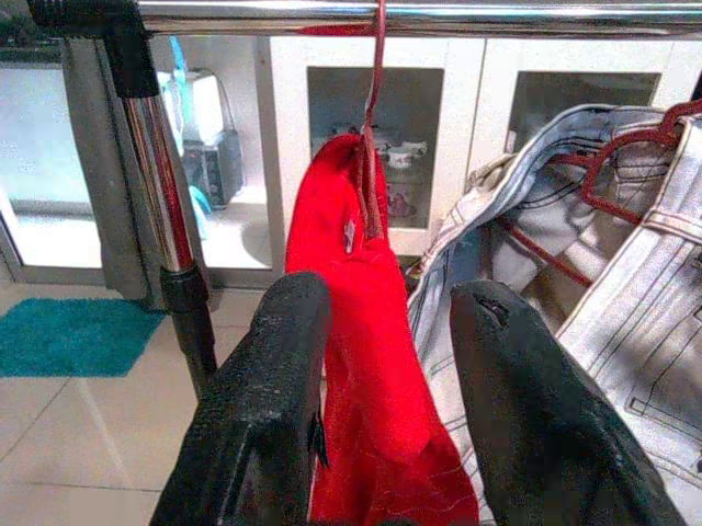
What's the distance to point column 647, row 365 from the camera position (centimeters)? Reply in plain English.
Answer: Estimated at 27.6cm.
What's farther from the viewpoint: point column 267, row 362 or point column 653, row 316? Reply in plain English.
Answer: Point column 653, row 316 is further.
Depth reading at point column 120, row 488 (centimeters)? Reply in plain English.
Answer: 92.2cm from the camera.
